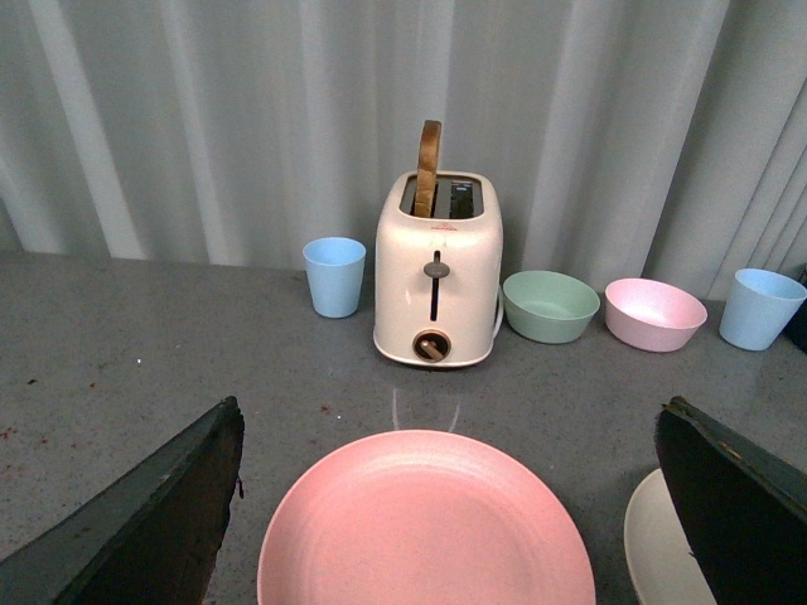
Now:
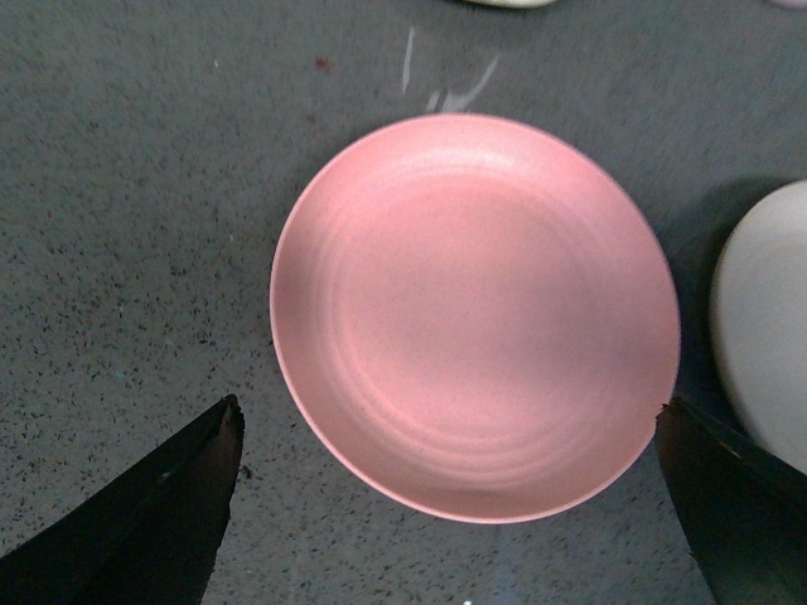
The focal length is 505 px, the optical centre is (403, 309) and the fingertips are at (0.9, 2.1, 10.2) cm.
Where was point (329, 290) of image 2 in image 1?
[309, 557]
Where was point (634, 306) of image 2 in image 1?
[559, 566]
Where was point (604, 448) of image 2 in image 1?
out of view
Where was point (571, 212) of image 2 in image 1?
[502, 494]
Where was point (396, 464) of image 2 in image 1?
out of view
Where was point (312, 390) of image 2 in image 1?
out of view
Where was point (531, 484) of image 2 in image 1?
out of view
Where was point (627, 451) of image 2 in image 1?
out of view
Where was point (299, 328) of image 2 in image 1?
[280, 585]
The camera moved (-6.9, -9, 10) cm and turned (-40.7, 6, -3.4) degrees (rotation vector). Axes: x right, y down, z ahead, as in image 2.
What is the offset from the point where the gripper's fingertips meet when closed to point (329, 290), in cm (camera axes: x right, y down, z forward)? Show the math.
Same point in image 1: (309, 557)
Lens distortion: small
With the camera's turn undone = (309, 557) rotated by (40.7, -6, 3.4) degrees = (256, 172)
Parallax in y = 172 - 290 = -118 px
Pixels from centre = 172 - 309 = -137 px
Depth = (focal length * move down - pixels from centre * move ahead) / parallax = (505 * (-9) - (-137) * 10) / (-118) = (-4545 - (-1370)) / (-118) = -3175 / (-118) = 26.9 cm
Right of the camera = (x - centre x) * depth / focal length = (329 - 403) * 26.9 / 505 = -3.9 cm
Down from the camera = (y - centre y) * depth / focal length = (290 - 309) * 26.9 / 505 = -1.0 cm
Offset = (right, down, depth) - fingertips = (-3.9, -1.0, 26.9) - (0.9, 2.1, 10.2) = (-4.8, -3.1, 16.7) cm
Is that point where the fingertips would close? no
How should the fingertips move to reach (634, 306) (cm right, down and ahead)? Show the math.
Same point in image 1: (559, 566)
Lens distortion: small
With the camera's turn undone = (559, 566) rotated by (40.7, -6, 3.4) degrees = (487, 190)
Parallax in x = 487 - 634 = -147 px
Pixels from centre = 487 - 403 = 84 px
Depth = (focal length * move right - pixels from centre * move ahead) / parallax = (505 * (-6.9) - 84 * 10) / (-147) = (-3484.5 - 840) / (-147) = -4324.5 / (-147) = 29.4 cm
Right of the camera ≈ 13.6 cm
Down from the camera ≈ -0.2 cm
Offset = (right, down, depth) - fingertips = (13.6, -0.2, 29.4) - (0.9, 2.1, 10.2) = (12.7, -2.3, 19.2) cm
Is that point where the fingertips would close? no
